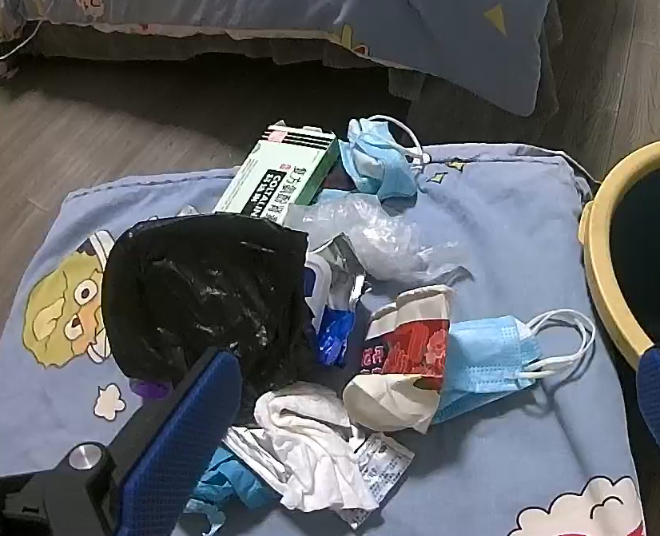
The point at (158, 282) sits 285 mm from the camera.
The point at (323, 406) sits 288 mm from the camera.
The point at (84, 53) sits 1170 mm from the camera.
The point at (268, 525) sits 270 mm from the camera.
The point at (363, 399) sits 259 mm from the camera.
The point at (113, 374) sits 360 mm from the camera.
In this image, the depth of the point at (636, 216) is roughly 351 mm.
Going straight from the point at (113, 374) to the point at (636, 216) covers 447 mm.
